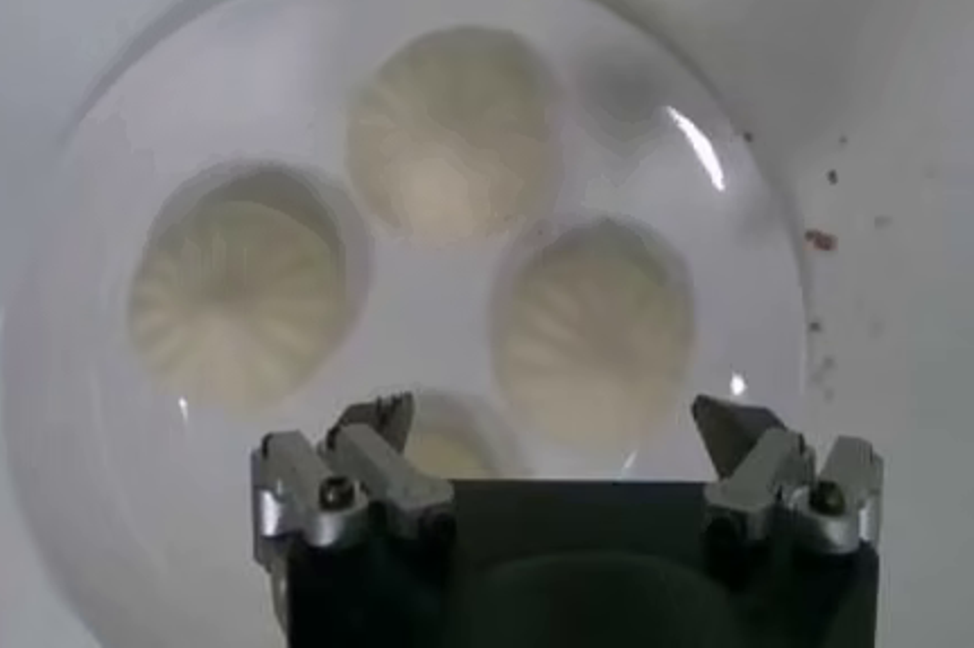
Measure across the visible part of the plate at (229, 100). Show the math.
True size ~ 30.0 cm
Edges: (5, 413), (738, 135)
Apparent size = sqrt((738 - 5)**2 + (413 - 135)**2) = 784 px
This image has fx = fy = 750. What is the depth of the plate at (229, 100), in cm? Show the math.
Depth = focal length * true size / apparent size = 750 * 30.0 / 784 = 28.7 cm
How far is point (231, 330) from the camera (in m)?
0.263
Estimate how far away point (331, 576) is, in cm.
13.5
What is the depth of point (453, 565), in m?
0.141
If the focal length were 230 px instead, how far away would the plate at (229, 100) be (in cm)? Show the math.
Depth = focal length * true size / apparent size = 230 * 30.0 / 784 = 8.8 cm
